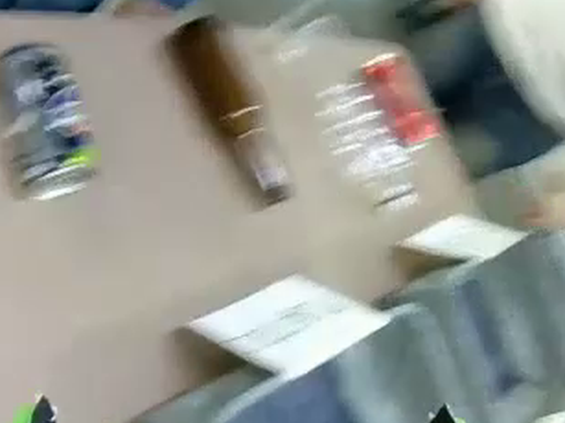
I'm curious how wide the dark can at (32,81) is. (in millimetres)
Just about 63 mm.
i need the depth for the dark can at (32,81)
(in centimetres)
Somewhere near 47.4 cm.
